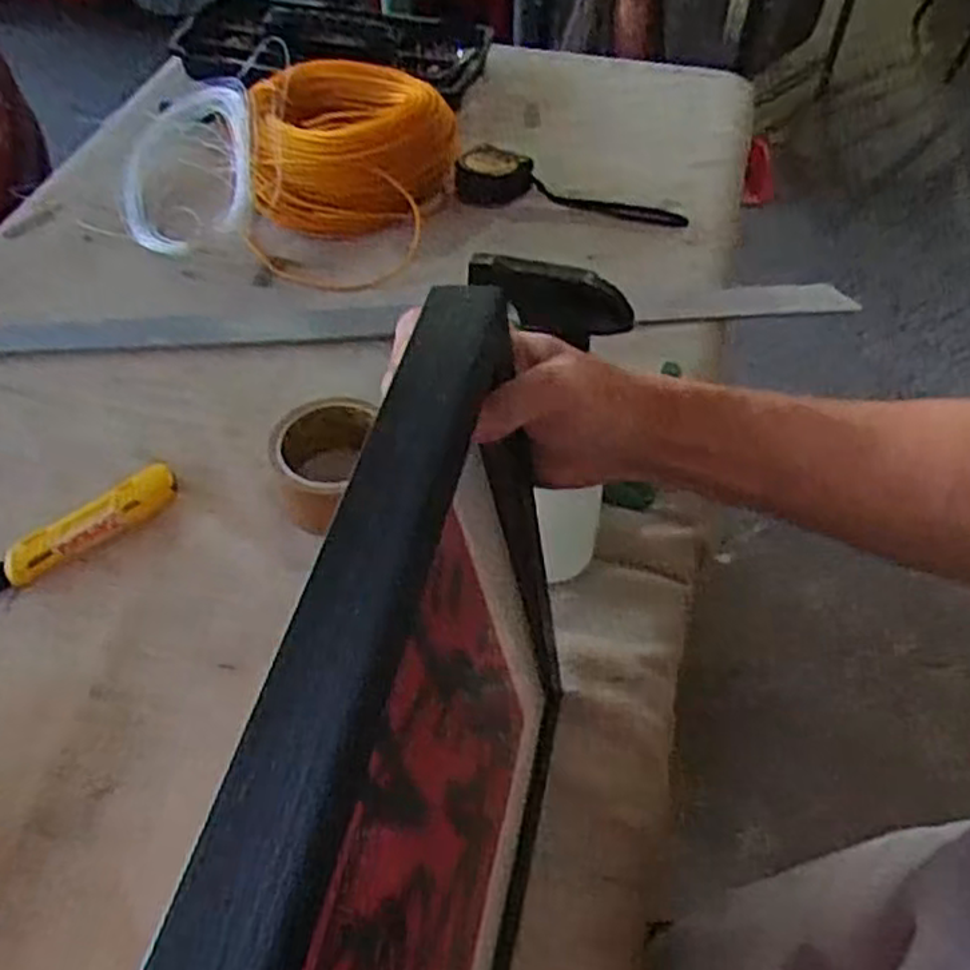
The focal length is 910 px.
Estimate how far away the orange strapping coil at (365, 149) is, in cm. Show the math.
Edges: (251, 149), (457, 149)
Physical size ≈ 20.7 cm
Size in pixels = 457 - 251 = 206 px
Depth = focal length * physical size / size in pixels = 910 * 20.7 / 206 = 91.4 cm
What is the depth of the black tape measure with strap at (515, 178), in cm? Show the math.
Edges: (455, 191), (687, 217)
Physical size ≈ 23.9 cm
Size in pixels = sqrt((687 - 455)^2 + (217 - 191)^2) = 233 px
Depth = focal length * physical size / size in pixels = 910 * 23.9 / 233 = 93.3 cm
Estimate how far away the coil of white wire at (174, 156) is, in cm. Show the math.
Edges: (187, 93), (186, 254)
Physical size ≈ 16.6 cm
Size in pixels = sqrt((187 - 186)^2 + (254 - 93)^2) = 161 px
Depth = focal length * physical size / size in pixels = 910 * 16.6 / 161 = 93.8 cm
